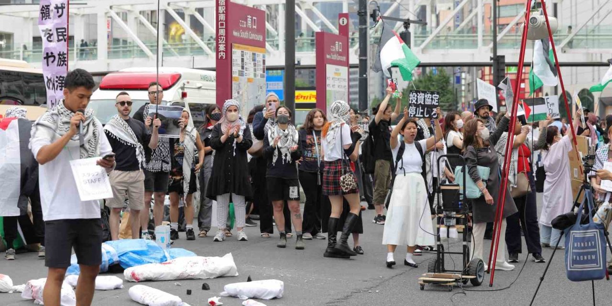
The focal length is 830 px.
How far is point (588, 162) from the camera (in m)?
7.266
